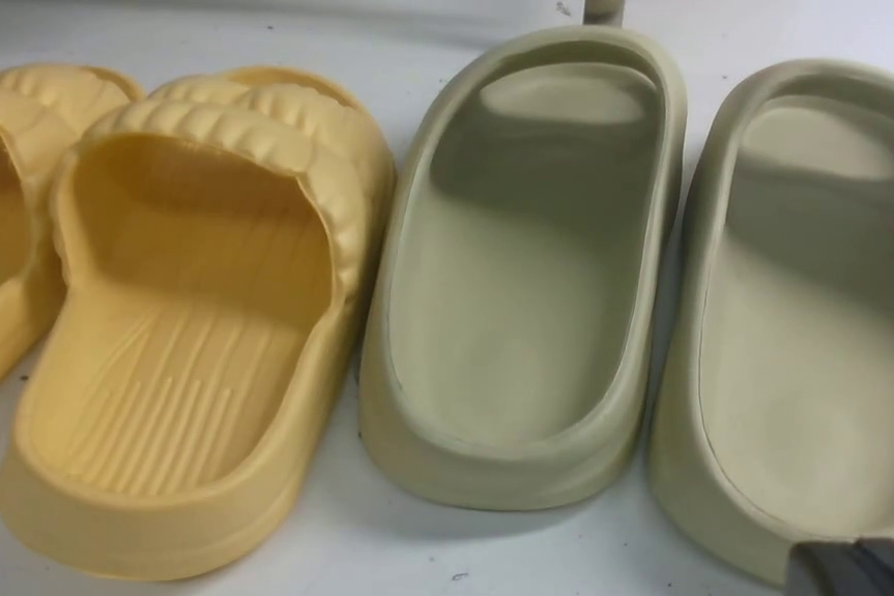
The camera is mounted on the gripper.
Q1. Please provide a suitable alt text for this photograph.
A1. Yellow slippers with textured straps sit beside plain pale green slippers on a white surface.

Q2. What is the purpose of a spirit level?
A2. A spirit level is used to check whether a surface is horizontal or vertical.

Q3. Teleop here, how wide is the yellow slides @ (176, 343) so I can set the jaws? In cm, please. Format: JSON
A3. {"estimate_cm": 9.3}

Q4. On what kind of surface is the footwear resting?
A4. A white, slightly marked surface.

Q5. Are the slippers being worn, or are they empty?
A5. The slippers are empty.

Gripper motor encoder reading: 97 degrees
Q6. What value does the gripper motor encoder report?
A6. The gripper motor encoder reports 97 degrees.

